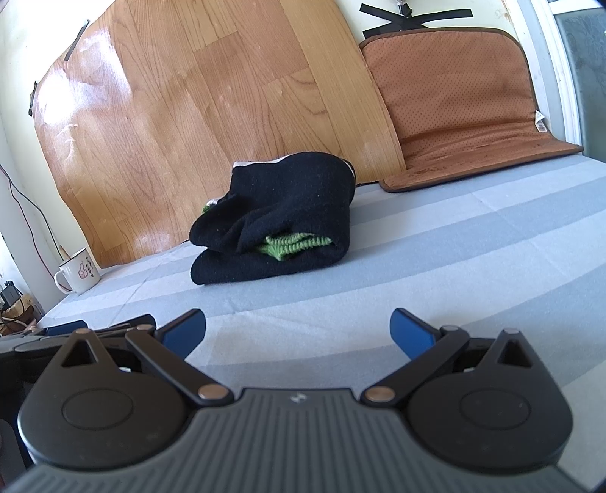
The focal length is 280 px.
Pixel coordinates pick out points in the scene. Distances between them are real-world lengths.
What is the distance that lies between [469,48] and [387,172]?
0.286 m

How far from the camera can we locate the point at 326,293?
0.705 ft

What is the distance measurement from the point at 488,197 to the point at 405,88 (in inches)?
9.58

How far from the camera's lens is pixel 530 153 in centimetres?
28.2

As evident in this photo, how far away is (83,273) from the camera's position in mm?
499

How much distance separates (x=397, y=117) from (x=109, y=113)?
55.2 cm

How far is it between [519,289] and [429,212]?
0.486 feet

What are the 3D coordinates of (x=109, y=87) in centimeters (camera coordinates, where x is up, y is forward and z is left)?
(32.0, 41.0, 38.4)

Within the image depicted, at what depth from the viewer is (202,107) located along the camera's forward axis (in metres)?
0.440

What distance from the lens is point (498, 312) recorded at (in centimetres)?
12.8

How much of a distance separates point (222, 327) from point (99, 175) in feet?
1.734

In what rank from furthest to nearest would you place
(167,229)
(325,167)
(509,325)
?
(167,229) → (325,167) → (509,325)

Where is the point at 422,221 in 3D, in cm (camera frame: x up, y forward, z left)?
(2.4, 25.9, -12.2)

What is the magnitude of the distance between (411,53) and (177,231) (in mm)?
554

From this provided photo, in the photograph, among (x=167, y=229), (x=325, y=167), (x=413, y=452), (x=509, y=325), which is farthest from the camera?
(x=167, y=229)

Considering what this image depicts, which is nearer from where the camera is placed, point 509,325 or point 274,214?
point 509,325

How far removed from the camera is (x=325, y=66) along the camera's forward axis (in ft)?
1.273

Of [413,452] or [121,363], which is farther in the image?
[121,363]

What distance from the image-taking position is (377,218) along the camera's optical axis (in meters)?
0.306

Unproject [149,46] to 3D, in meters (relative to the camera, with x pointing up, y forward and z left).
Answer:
(0.372, 0.377, 0.280)

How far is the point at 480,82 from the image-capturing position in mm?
352

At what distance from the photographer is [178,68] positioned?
40.2 centimetres

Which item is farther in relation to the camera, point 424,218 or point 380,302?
point 424,218
